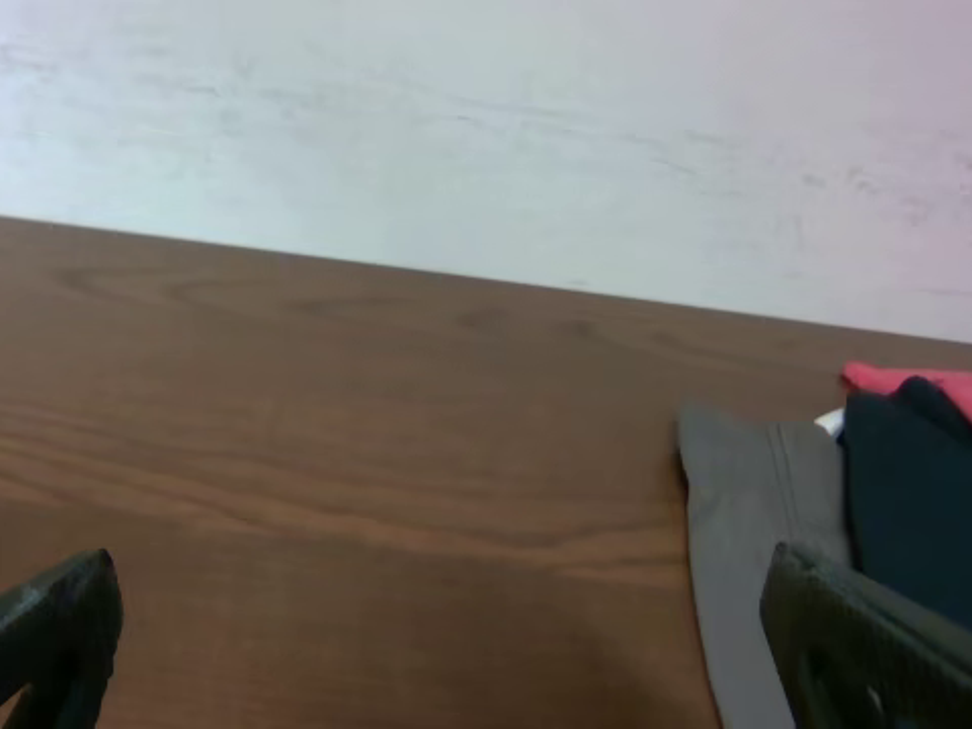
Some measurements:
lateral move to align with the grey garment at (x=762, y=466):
18.4 cm to the right
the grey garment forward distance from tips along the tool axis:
24.3 cm
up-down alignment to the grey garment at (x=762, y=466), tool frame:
13.8 cm down
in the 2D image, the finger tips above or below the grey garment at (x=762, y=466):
below
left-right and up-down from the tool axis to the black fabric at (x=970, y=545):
26.0 cm to the right, then 14.2 cm down
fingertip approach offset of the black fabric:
18.1 cm
